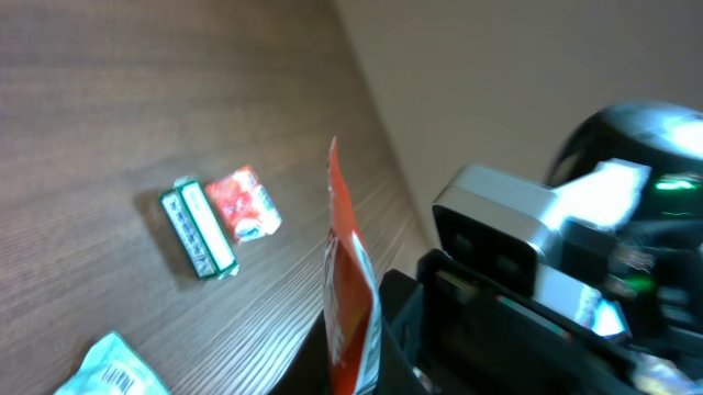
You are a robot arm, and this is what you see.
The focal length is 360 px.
The distance between the lens and the point at (125, 286) is 0.289 metres.
Looking through the camera, the point at (492, 194) is about 0.126 metres away.
The distance from the point at (378, 144) to the point at (125, 286) is 0.616 metres.
The distance from the camera to the point at (190, 280) minus the distance to the point at (508, 290) comes out to 0.186 metres.
From the camera, the point at (378, 144) is more distant than the point at (377, 336) by 0.747 metres.
The picture puts the point at (611, 164) at a depth of 0.165 metres.
